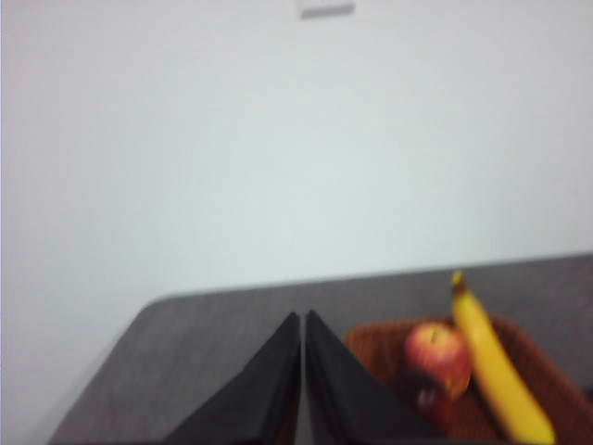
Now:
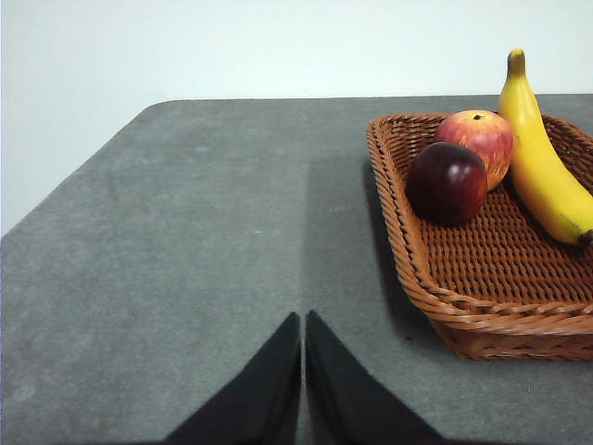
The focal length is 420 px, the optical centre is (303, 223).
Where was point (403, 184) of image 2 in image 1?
hidden
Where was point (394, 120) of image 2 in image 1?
[366, 334]
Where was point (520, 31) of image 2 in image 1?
[464, 218]
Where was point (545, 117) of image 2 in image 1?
[496, 320]
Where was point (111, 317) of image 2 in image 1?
out of view
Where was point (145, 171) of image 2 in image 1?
[144, 391]
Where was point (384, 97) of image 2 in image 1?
[357, 278]
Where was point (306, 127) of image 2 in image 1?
hidden
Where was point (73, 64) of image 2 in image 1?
[77, 275]
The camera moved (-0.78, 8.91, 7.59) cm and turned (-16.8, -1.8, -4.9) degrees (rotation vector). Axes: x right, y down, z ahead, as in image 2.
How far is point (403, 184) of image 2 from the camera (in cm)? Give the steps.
Match in image 1: hidden, so can't triangulate
Depth by eye ≈ 39.6 cm
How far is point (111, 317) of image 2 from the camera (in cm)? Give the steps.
Match in image 1: out of view, so can't triangulate
Depth by eye ≈ 28.5 cm
